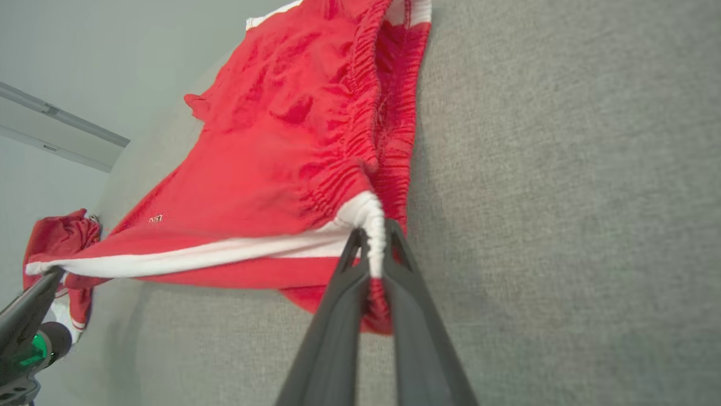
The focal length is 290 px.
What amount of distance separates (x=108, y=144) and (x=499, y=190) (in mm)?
1237

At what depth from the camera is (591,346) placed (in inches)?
3.71

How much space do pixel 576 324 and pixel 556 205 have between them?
42mm

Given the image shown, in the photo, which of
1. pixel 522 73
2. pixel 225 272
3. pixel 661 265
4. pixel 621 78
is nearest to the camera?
pixel 661 265

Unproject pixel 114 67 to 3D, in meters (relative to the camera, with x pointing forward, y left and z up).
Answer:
(0.737, 0.627, 0.346)

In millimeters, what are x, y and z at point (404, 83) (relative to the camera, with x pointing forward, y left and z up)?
(164, -25, 67)

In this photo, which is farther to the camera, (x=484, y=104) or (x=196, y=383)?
(x=196, y=383)

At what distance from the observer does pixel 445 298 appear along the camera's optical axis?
0.408 ft

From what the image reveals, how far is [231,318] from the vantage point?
0.662 feet

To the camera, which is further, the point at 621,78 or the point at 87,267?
the point at 87,267

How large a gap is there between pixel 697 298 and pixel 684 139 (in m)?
0.052

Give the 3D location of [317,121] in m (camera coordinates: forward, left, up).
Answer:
(0.177, 0.025, 0.049)

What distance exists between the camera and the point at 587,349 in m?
0.095

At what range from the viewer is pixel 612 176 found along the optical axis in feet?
0.334

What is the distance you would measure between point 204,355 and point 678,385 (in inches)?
10.00

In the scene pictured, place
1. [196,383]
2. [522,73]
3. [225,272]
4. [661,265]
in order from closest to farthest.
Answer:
[661,265], [522,73], [225,272], [196,383]

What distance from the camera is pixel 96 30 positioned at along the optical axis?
0.644 meters

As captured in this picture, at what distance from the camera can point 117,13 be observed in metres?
0.615

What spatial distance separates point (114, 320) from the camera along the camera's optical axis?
1.077 ft

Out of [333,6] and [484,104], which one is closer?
[484,104]

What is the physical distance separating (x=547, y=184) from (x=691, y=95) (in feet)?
0.180

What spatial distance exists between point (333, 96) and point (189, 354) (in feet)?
0.723

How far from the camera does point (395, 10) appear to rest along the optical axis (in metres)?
0.180
